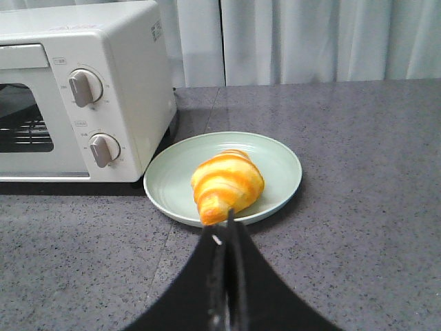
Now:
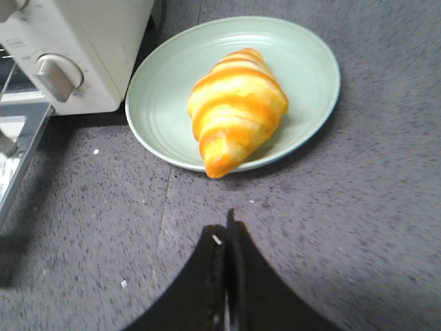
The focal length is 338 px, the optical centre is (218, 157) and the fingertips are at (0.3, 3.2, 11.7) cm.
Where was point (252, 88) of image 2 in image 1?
[239, 167]
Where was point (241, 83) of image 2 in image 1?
[232, 164]
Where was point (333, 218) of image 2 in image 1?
[292, 267]
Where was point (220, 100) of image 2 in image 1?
[216, 173]
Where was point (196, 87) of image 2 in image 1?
[200, 166]
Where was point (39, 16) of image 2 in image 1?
[104, 108]
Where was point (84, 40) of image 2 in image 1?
[129, 127]
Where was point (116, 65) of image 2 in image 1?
[143, 150]
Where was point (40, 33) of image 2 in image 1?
[101, 119]
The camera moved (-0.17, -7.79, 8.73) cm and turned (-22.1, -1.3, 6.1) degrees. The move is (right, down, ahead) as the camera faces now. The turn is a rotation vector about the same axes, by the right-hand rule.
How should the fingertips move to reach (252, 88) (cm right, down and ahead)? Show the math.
In image 1: (239, 167)
Lens distortion: small
With the camera's turn undone = (239, 167) rotated by (22.1, 1.3, -6.1) degrees = (242, 28)
Parallax in y = 28 − 88 = -60 px
Pixels from centre = 28 − 157 = -129 px
Depth = (focal length × move down − pixels from centre × move ahead) / parallax = (338 × (-7.79) − (-129) × 8.73) / (-60) = (-2633.02 − (-1126.17)) / (-60) = -1506.85 / (-60) = 25.1 cm
Right of the camera = (x − centre x) × depth / focal length = (252 − 218) × 25.1 / 338 = 2.5 cm
Down from the camera = (y − centre y) × depth / focal length = (88 − 157) × 25.1 / 338 = -5.1 cm
Offset = (right, down, depth) − fingertips = (2.5, -5.1, 25.1) − (0.3, 3.2, 11.7) = (2.2, -8.3, 13.4) cm
Would the fingertips close on that exact spot? no
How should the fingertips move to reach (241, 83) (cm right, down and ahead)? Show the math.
In image 1: (232, 164)
Lens distortion: small
With the camera's turn undone = (232, 164) rotated by (22.1, 1.3, -6.1) degrees = (234, 26)
Parallax in y = 26 − 83 = -57 px
Pixels from centre = 26 − 157 = -131 px
Depth = (focal length × move down − pixels from centre × move ahead) / parallax = (338 × (-7.79) − (-131) × 8.73) / (-57) = (-2633.02 − (-1143.63)) / (-57) = -1489.39 / (-57) = 26.1 cm
Right of the camera = (x − centre x) × depth / focal length = (241 − 218) × 26.1 / 338 = 1.8 cm
Down from the camera = (y − centre y) × depth / focal length = (83 − 157) × 26.1 / 338 = -5.7 cm
Offset = (right, down, depth) − fingertips = (1.8, -5.7, 26.1) − (0.3, 3.2, 11.7) = (1.5, -8.9, 14.4) cm
Would the fingertips close on that exact spot? no
